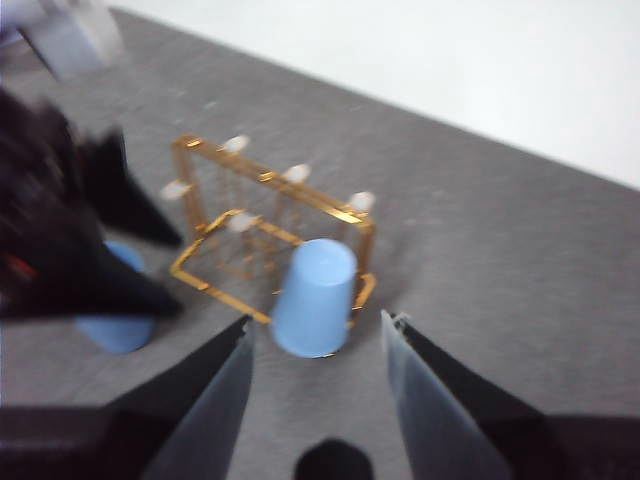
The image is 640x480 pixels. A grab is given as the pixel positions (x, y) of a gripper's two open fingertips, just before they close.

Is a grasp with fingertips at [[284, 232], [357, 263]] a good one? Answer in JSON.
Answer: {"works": false, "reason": "slips"}

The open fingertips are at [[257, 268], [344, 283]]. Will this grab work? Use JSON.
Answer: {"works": false, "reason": "finger_hits_object"}

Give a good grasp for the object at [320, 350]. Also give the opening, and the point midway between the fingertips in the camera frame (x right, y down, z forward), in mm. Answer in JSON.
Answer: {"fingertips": [[273, 283], [362, 296]], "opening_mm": 85, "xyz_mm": [-9, 49, 426]}

